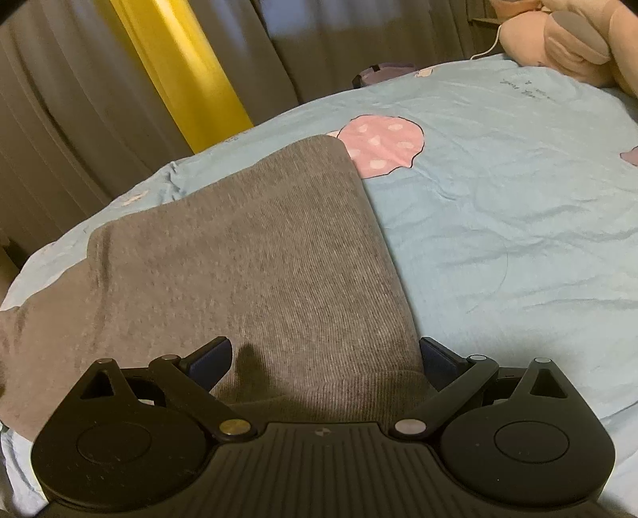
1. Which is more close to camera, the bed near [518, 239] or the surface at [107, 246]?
The bed near [518, 239]
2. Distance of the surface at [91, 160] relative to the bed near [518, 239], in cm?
135.5 centimetres
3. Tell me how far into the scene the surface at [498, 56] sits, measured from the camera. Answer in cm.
43.1 centimetres
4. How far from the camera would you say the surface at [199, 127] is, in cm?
97.7 centimetres
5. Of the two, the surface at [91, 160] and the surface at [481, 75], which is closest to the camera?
The surface at [481, 75]
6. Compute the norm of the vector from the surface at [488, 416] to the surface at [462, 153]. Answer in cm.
26.6 centimetres
